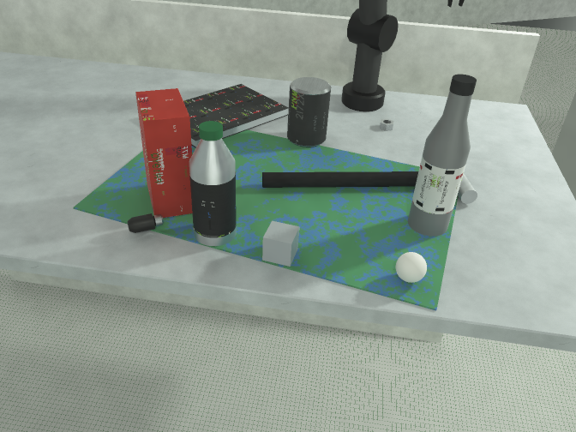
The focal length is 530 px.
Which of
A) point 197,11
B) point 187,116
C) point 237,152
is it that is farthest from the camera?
point 197,11

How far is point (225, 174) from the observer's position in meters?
0.688

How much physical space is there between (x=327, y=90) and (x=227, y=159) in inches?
12.90

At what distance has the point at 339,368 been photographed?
171.4cm

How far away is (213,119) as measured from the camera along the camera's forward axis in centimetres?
103.2

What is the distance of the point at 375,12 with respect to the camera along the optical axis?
102.5 centimetres

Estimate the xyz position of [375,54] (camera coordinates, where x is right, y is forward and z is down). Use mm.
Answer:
(177, 1083, -327)

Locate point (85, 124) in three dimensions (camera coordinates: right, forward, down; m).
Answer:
(-0.393, 1.030, -0.177)

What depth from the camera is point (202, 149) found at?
676 mm

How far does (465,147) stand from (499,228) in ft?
0.580

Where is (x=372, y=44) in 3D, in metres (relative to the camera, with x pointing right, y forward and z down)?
(0.166, 1.056, -0.339)

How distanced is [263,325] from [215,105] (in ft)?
3.186

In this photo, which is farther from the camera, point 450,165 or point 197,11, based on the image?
point 197,11

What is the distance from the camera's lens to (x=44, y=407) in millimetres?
1545

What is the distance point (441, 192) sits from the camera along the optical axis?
74.7 cm

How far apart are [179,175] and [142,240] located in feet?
0.349

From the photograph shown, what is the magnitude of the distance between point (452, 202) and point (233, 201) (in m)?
0.310

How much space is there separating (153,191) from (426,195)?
390 mm

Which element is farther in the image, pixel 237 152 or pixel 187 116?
pixel 237 152

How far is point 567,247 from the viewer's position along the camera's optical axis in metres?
0.792

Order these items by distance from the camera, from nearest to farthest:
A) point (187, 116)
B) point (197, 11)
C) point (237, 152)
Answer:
point (187, 116) → point (237, 152) → point (197, 11)

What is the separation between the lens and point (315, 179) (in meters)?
0.866
